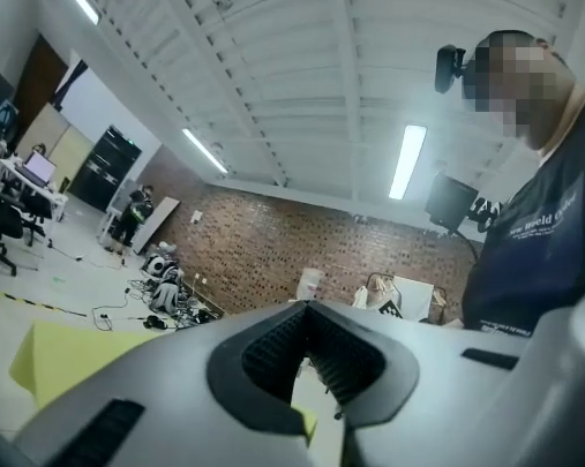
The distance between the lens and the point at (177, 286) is 204.1 centimetres.
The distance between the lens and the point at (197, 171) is 377.2 centimetres.
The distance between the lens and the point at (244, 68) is 139.3 centimetres.
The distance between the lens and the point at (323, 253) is 267.0 centimetres.
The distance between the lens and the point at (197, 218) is 379.4 centimetres.
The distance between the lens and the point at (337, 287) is 242.6 centimetres.
